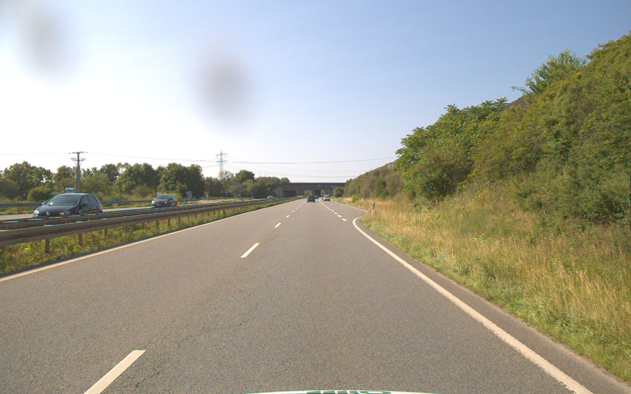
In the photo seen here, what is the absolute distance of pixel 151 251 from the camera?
1428 centimetres

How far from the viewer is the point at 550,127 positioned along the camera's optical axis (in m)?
16.5

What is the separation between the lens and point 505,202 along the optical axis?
19643 millimetres

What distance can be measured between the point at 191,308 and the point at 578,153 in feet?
37.9

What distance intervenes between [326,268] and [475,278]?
3190mm

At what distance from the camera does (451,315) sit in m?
6.84

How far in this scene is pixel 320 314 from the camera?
6842mm

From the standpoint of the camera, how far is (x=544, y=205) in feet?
51.4

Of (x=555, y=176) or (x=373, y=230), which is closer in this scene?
(x=555, y=176)

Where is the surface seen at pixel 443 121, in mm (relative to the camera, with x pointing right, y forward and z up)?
(10111, 43710, 5688)

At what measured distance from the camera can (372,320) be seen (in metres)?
6.61

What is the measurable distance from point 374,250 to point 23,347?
10.6 metres

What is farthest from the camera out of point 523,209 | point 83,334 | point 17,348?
point 523,209

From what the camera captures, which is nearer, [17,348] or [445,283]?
[17,348]

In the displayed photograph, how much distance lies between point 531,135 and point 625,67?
205 inches

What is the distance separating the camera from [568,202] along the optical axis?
13.5m

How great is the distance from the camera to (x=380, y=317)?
22.2ft

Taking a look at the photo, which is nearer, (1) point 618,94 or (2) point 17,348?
(2) point 17,348

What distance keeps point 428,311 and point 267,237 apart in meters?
12.4

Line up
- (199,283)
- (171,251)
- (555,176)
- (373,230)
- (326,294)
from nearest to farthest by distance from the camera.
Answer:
(326,294), (199,283), (171,251), (555,176), (373,230)

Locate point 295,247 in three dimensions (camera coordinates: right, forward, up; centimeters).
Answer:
(-74, 1562, -151)

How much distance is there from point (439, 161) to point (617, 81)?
1887 centimetres

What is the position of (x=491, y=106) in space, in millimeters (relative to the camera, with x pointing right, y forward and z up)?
(12142, 37810, 5961)
